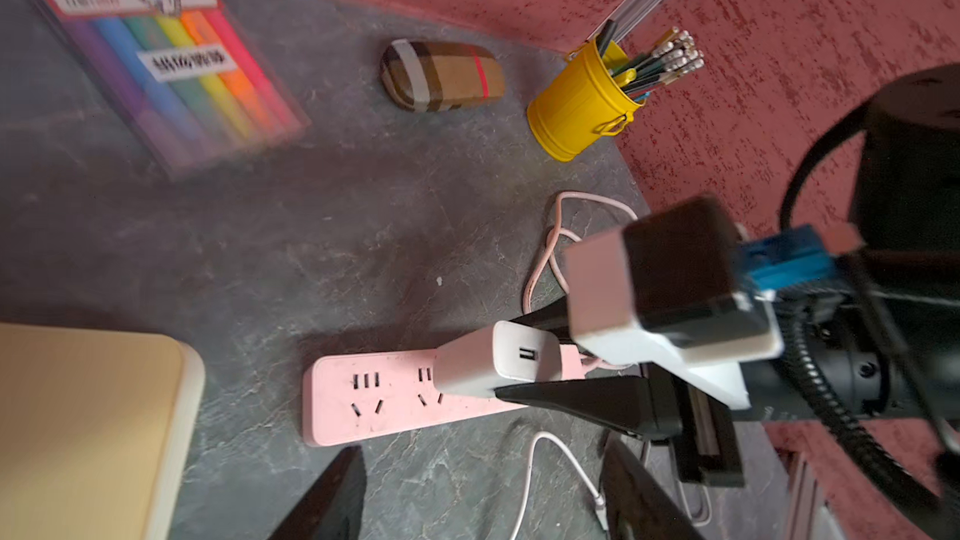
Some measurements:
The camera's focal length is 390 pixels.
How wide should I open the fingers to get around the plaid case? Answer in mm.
65 mm.

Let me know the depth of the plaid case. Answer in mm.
370 mm.

